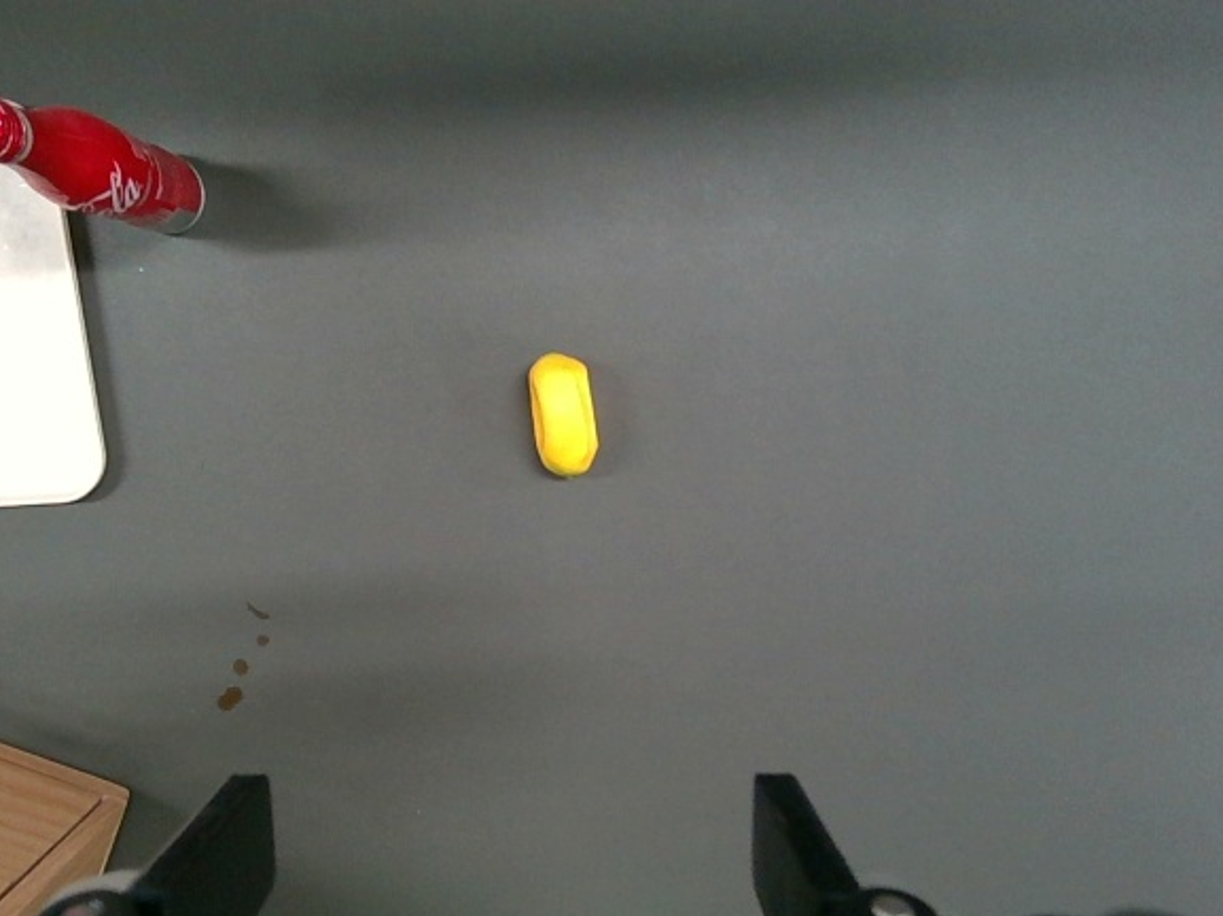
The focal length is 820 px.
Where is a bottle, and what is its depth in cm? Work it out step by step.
Pixel: (75, 160)
Opposite edges: (53, 200), (92, 117)
Span in pixels = √((92 - 53)² + (200 - 117)²) = 92 px
Real span ≈ 5.0 cm
Depth = focal length × real span / span in pixels = 820 × 5.0 / 92 = 44.6 cm
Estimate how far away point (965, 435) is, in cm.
58.9
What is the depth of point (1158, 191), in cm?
56.1
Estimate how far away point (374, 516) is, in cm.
59.0
